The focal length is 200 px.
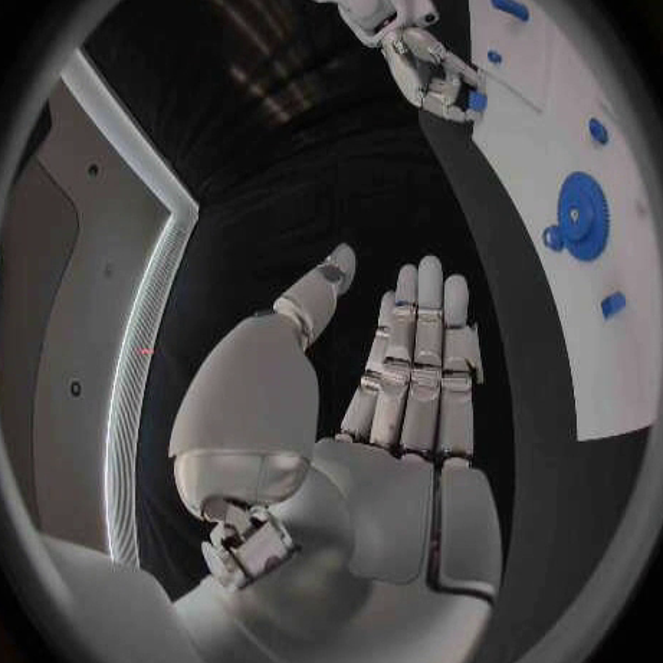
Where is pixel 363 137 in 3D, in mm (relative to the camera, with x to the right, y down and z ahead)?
(186, -898, 918)

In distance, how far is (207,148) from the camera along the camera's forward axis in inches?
37.29

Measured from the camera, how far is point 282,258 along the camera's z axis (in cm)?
81.9

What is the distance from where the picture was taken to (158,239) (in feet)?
3.307

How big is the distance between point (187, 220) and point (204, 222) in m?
0.184

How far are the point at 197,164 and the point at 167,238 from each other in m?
0.483

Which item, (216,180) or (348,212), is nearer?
(348,212)

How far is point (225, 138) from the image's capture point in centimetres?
91.9

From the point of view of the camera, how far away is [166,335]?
37.56 inches

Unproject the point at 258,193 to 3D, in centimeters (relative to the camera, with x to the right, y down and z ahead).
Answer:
(-45.9, -69.5, 107.0)

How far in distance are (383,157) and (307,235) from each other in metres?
0.512

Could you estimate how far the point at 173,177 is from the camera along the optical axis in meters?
1.024

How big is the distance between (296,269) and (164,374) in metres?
0.888

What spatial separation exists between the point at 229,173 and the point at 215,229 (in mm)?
370

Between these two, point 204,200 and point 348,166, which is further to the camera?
point 204,200

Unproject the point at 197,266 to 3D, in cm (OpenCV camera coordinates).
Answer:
(-84.8, -32.7, 105.2)

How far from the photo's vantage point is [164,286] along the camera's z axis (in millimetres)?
1058

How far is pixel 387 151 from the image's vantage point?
2.685 ft

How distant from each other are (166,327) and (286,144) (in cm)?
121.0

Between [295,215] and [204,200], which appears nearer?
[295,215]

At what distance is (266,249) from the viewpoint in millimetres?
871
